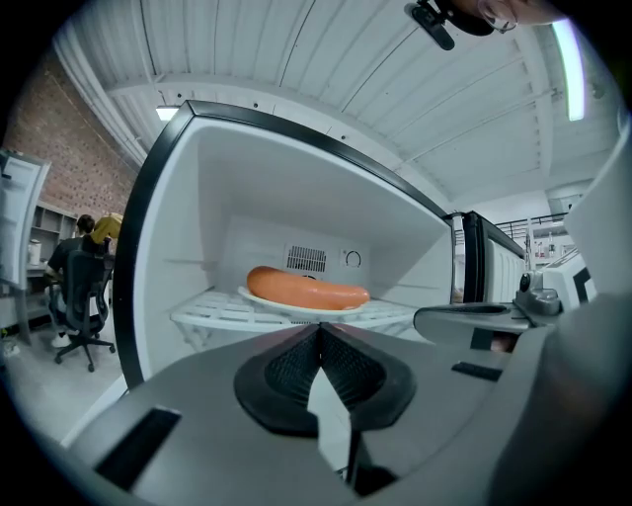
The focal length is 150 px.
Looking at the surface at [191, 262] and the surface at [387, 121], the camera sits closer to the surface at [191, 262].
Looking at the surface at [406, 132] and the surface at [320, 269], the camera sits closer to the surface at [320, 269].
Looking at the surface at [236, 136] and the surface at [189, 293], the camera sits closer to the surface at [236, 136].
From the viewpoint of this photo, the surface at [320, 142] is 4.5 inches away.
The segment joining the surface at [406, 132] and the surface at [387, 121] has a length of 12.0 inches.
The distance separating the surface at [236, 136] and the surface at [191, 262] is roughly 4.7 inches.
